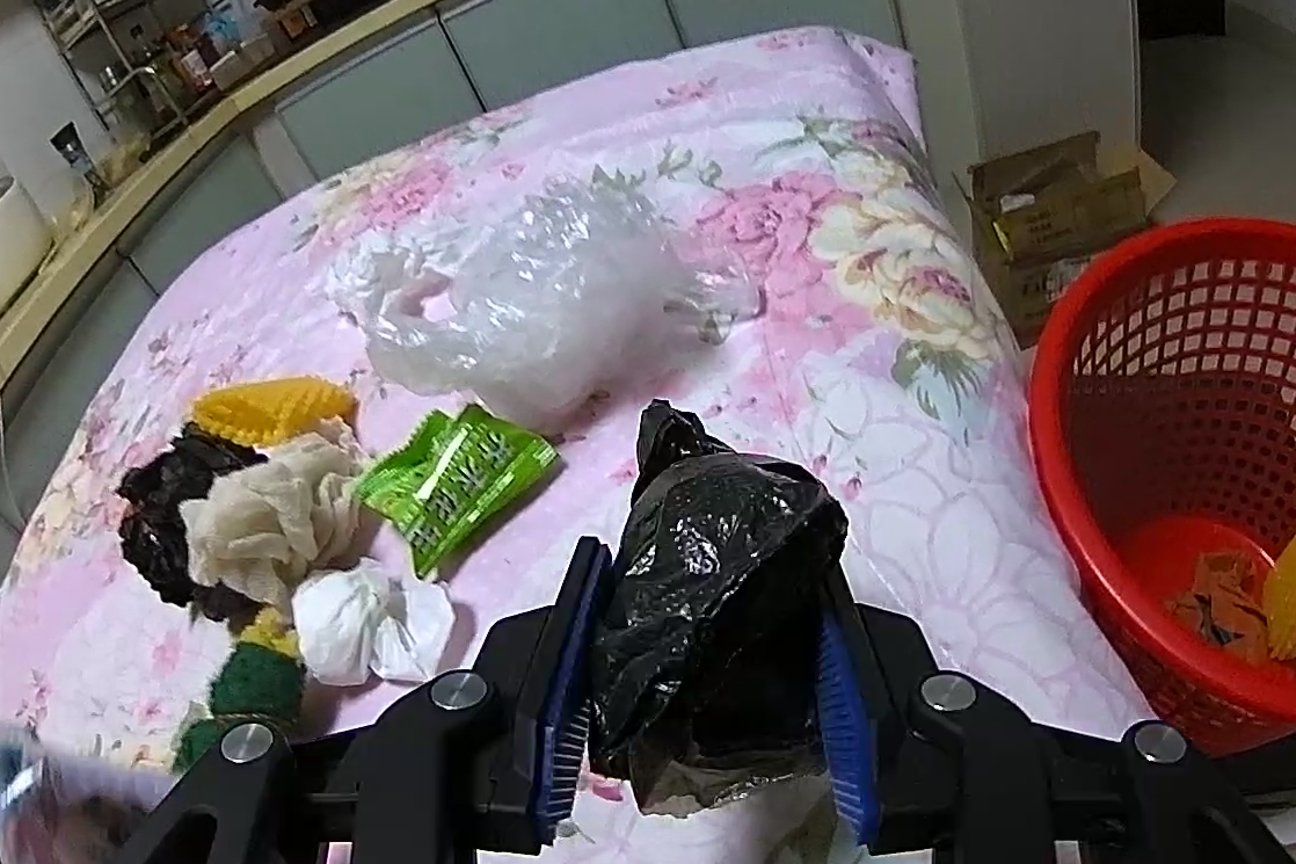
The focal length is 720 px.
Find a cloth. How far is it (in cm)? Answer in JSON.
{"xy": [269, 522], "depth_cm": 19.4}
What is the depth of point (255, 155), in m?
1.10
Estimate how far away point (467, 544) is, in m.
0.22
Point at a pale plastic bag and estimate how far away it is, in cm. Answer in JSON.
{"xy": [572, 297], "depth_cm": 20.9}
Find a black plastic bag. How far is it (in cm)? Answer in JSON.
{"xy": [707, 641], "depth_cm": 9.3}
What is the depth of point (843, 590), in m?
0.10
